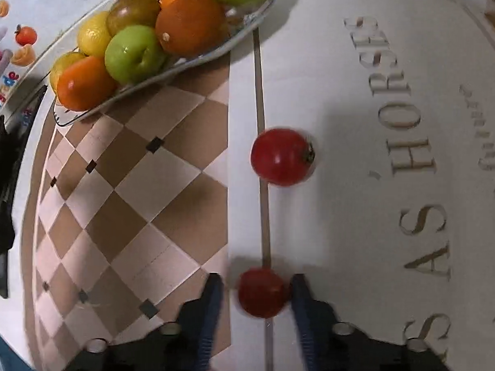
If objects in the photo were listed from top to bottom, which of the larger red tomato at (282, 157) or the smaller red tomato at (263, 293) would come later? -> the smaller red tomato
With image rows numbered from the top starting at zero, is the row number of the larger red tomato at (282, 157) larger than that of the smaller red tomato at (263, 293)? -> no
